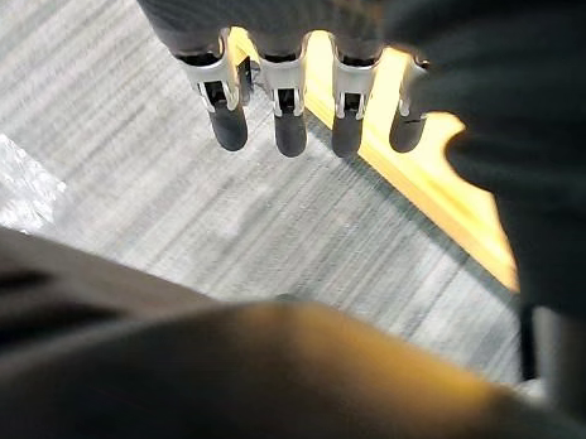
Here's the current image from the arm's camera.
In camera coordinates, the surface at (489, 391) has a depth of 3.2 in.
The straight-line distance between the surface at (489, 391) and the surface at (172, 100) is 23.4 in.
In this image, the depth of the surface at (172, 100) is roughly 23.2 in.
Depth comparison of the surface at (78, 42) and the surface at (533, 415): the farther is the surface at (78, 42).
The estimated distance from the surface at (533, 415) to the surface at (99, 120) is 25.0 in.
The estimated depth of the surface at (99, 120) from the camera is 23.0 in.
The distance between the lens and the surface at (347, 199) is 22.7 in.
